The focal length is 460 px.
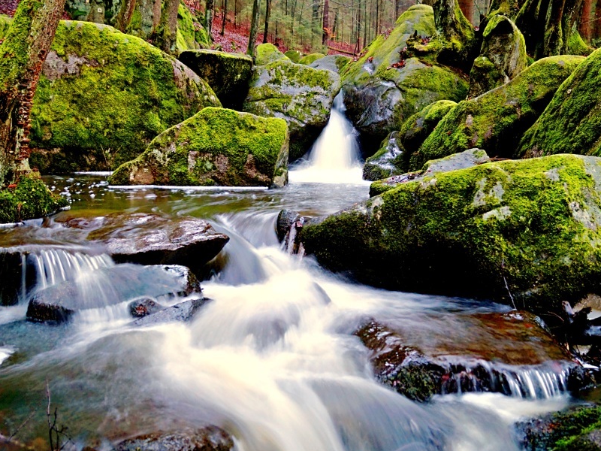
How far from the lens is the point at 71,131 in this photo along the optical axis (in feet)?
33.7

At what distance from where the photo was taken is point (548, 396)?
3.02 m

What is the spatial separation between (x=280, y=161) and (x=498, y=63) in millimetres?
6123

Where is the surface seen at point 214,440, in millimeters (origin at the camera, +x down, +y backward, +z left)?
(1175, -2544, 467)

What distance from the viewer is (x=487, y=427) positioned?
9.44ft

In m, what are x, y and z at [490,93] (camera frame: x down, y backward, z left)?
(-2.59, -8.83, -3.75)

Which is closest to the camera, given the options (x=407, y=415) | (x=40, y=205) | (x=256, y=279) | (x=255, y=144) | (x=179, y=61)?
(x=407, y=415)

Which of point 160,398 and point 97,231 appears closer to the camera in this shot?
point 160,398

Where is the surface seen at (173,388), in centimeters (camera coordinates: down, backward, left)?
(112, -322, 88)

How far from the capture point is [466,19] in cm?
1457

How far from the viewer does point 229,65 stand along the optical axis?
13.5 metres

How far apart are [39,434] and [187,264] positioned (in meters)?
2.61

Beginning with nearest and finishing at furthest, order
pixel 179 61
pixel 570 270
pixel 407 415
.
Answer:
pixel 407 415 → pixel 570 270 → pixel 179 61

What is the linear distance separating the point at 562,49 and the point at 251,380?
13.0 m

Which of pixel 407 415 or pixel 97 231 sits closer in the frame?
pixel 407 415

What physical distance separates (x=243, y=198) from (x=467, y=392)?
6.13 m

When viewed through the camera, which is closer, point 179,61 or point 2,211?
point 2,211

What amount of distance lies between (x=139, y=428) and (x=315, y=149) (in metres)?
11.5

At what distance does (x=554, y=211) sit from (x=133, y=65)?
9.99m

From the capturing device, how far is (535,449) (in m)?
2.69

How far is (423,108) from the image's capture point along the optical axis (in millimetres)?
12546

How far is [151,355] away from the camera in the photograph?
3660mm

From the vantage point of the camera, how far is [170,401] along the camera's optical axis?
3017 millimetres
